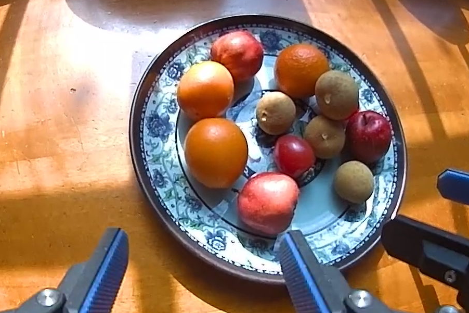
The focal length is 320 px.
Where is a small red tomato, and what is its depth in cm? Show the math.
Position in the image: (294, 155)
Opposite edges: (278, 138), (306, 171)
Apparent size = √((306 − 278)² + (171 − 138)²) = 43 px
Physical size ≈ 2.4 cm
Depth = focal length × physical size ÷ apparent size = 320 × 2.4 ÷ 43 = 17.9 cm
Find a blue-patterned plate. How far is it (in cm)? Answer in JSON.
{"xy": [202, 216], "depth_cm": 16.9}
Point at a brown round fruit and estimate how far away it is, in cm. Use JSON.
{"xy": [338, 91], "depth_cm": 16.2}
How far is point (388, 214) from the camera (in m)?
0.167
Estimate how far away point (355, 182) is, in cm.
16.6
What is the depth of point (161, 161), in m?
0.177
